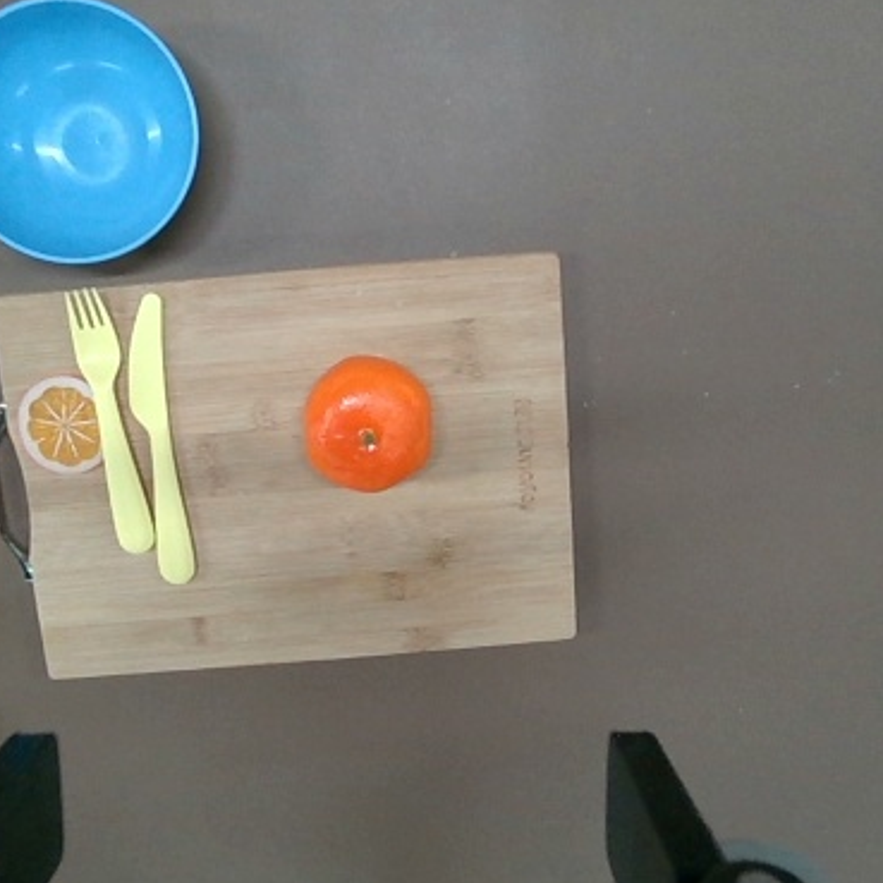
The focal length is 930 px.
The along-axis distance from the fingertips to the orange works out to 33 cm.
